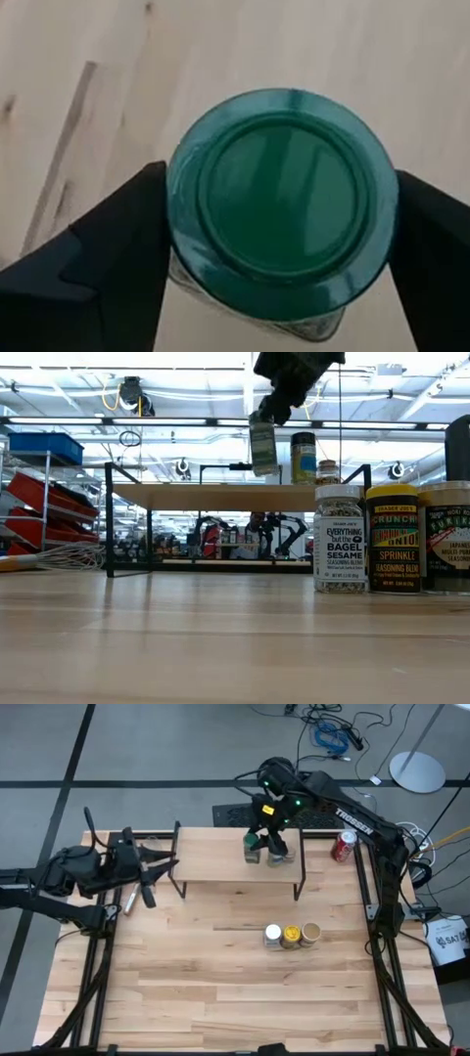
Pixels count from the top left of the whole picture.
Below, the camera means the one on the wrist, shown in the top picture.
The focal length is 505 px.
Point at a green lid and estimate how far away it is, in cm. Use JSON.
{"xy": [280, 202], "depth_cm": 9.4}
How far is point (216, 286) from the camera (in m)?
0.090
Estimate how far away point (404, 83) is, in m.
0.250
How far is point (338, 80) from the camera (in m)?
0.252
